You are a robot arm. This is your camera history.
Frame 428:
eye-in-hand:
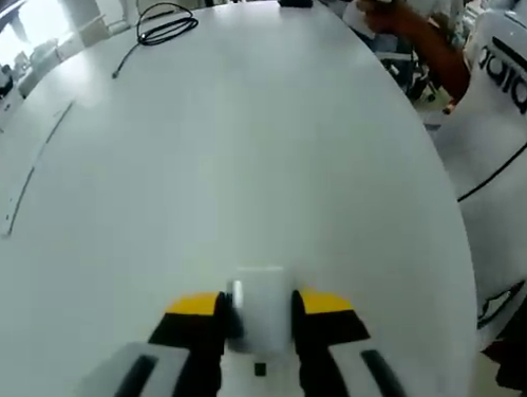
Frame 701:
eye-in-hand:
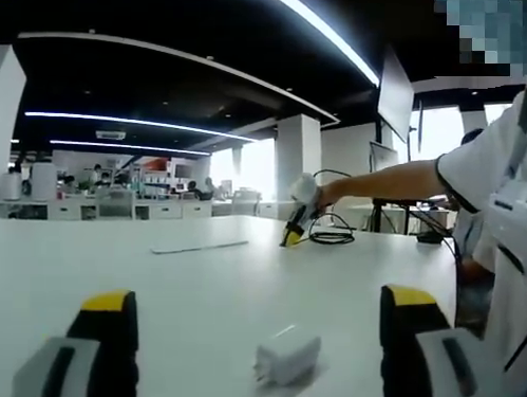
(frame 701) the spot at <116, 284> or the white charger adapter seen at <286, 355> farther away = spot at <116, 284>
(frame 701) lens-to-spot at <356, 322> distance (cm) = 23.0
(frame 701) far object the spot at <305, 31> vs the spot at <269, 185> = spot at <269, 185>
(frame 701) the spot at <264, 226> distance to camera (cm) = 99.9
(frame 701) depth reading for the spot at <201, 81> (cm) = 344.2
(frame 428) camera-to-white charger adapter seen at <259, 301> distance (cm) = 10.1
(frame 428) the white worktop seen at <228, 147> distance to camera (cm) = 19.9
